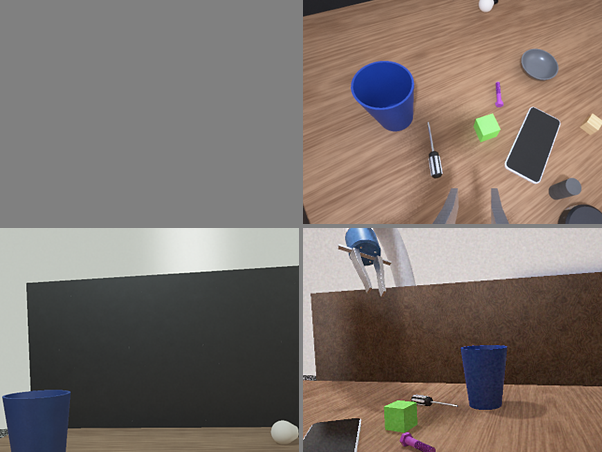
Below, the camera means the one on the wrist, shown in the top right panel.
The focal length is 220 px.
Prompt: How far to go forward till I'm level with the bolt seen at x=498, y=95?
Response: 32.2 centimeters

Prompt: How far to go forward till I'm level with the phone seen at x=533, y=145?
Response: 26.7 centimeters

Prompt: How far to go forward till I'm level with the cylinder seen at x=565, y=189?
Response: 17.1 centimeters

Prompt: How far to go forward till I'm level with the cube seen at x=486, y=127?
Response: 24.4 centimeters

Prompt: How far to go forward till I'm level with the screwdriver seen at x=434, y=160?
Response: 20.6 centimeters

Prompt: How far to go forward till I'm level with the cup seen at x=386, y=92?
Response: 24.8 centimeters

